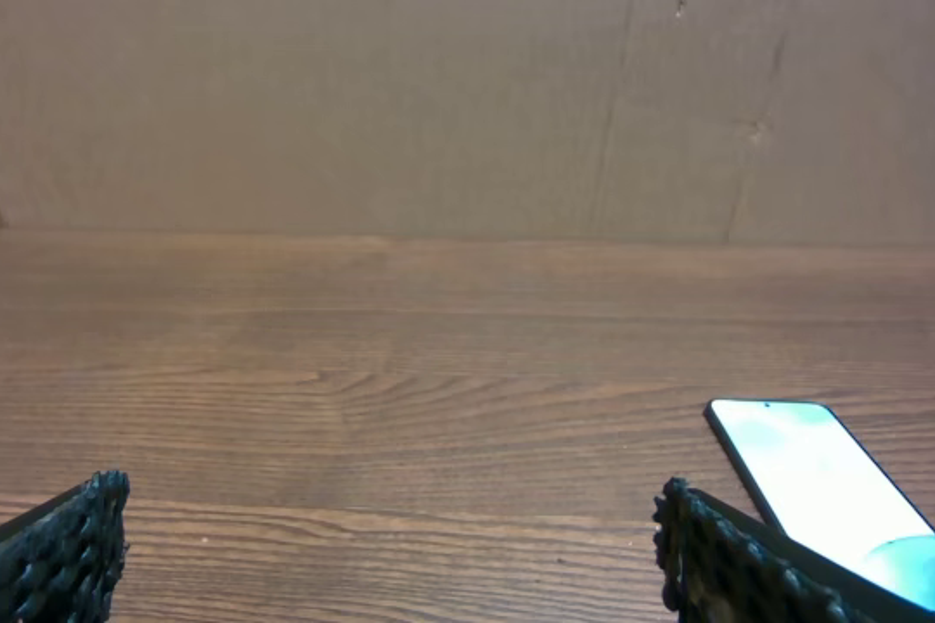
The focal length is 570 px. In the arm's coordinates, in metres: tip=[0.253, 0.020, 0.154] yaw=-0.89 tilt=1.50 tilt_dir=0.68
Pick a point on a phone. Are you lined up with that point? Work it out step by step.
Phone: at (825, 495)
Where the gripper would land, going straight down: below the image
Error right in the image ≈ 0.231 m
Error up in the image ≈ 0.142 m
Image right, in the arm's axes = (cos(yaw), sin(yaw)) = (cos(-0.89), sin(-0.89)) = (0.629, -0.777)
Image up, in the arm's axes = (-sin(yaw), cos(yaw)) = (0.777, 0.629)
Move = error right × image right + error up × image up = 0.231 × (0.629, -0.777) + 0.142 × (0.777, 0.629) = (0.256, -0.090) m
Target = tip + move = (0.253, 0.020) + (0.256, -0.090) = (0.509, -0.070) m
Distance to move = √(0.256² + (-0.090)²) = 0.271 m
Lined up (within 0.02 m)? 0.271 ≥ 0.02, so no
